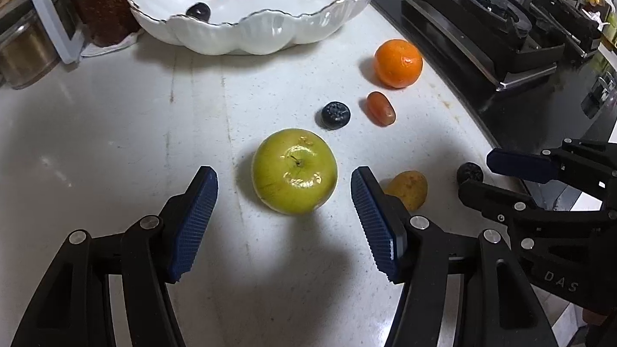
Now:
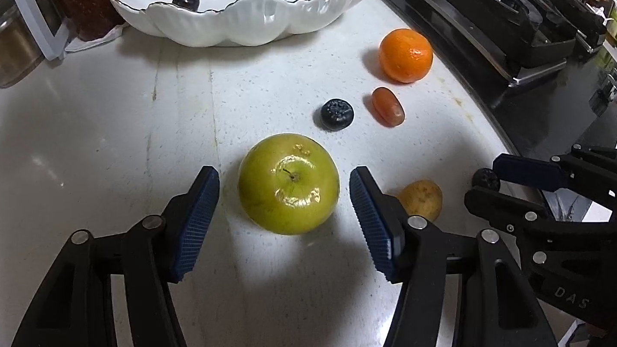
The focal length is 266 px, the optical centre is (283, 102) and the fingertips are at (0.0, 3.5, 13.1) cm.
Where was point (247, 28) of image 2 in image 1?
[258, 39]
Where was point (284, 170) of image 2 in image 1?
[291, 157]
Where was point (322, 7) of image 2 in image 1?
[324, 21]
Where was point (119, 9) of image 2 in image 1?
[139, 19]
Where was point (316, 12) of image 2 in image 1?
[318, 25]
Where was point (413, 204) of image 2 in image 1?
[401, 190]
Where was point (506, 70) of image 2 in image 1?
[494, 76]
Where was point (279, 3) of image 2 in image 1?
[286, 18]
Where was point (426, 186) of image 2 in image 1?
[413, 175]
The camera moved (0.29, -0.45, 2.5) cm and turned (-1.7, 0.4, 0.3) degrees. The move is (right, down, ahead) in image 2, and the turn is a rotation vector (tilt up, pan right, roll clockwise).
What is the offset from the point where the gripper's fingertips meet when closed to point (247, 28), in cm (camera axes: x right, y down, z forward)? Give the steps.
Match in image 1: (258, 39)
Lens distortion: small
Without the rotation = (258, 39) rotated by (1.7, -0.4, -0.3) degrees = (256, 31)
Shift in x = 256 - 247 = 9 px, too small to triangulate
Depth ≈ 17.4 cm
Right of the camera ≈ -2.4 cm
Down from the camera ≈ -5.0 cm
From the fingertips = (right, down, depth) - fingertips = (-2.4, -5.0, 17.4) - (0.0, 3.5, 13.1) = (-2.4, -8.5, 4.3) cm
Between the fingers? no
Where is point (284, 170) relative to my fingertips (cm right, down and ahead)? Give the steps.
Match in image 1: (291, 157)
Lens distortion: small
Without the rotation = (291, 157) rotated by (1.7, -0.4, -0.3) degrees = (289, 149)
Shift in y = 149 - 170 = -21 px
Pixels from centre = 149 - 102 = 47 px
Depth = (focal length * move down - pixels from centre * move ahead) / shift = (266 * (-0.45) - 47 * 2.5) / (-21) = (-119.7 - 117.5) / (-21) = -237.2 / (-21) = 11.3 cm
Right of the camera = (x - centre x) * depth / focal length = (284 - 283) * 11.3 / 266 = 0.0 cm
Down from the camera = (y - centre y) * depth / focal length = (170 - 102) * 11.3 / 266 = 2.9 cm
From the fingertips = (right, down, depth) - fingertips = (0.0, 2.9, 11.3) - (0.0, 3.5, 13.1) = (0.0, -0.6, -1.8) cm
Between the fingers? yes
